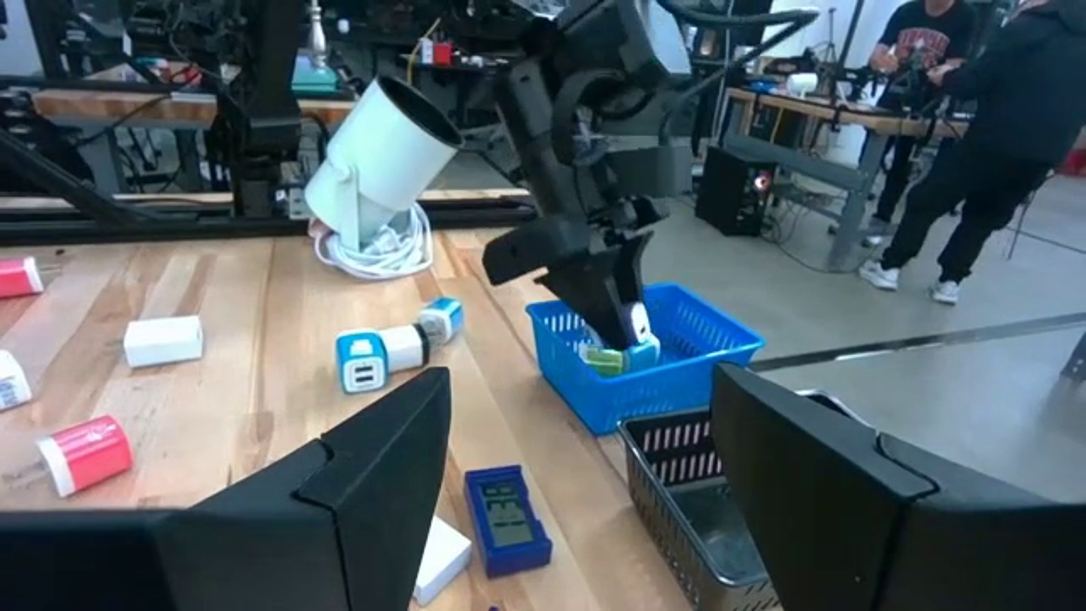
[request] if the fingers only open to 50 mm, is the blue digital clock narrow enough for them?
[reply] yes
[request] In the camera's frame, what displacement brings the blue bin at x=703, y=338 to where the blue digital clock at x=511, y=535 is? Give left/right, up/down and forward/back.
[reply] 152 mm left, 96 mm down, 166 mm back
